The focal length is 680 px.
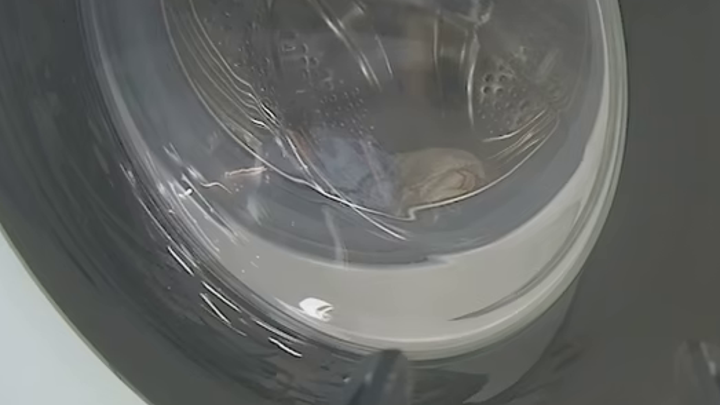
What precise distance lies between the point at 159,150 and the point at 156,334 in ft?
0.366

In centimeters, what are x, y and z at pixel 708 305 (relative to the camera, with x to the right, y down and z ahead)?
(13.6, 4.1, 24.2)

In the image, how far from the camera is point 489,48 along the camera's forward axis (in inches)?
17.34

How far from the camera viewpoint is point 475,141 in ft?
1.538

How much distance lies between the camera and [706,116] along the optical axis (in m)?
0.227

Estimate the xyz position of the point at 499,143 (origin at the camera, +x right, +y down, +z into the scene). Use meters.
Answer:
(0.094, -0.040, 0.462)

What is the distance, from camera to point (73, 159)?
43.9 centimetres

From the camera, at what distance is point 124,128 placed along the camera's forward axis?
1.480ft

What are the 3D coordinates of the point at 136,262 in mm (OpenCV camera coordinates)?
(-130, 38, 458)

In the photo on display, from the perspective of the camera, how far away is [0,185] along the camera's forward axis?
0.436m

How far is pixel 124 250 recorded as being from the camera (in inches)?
17.97

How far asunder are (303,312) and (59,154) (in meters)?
0.160

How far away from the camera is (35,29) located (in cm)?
41.0

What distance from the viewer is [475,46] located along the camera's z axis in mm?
443
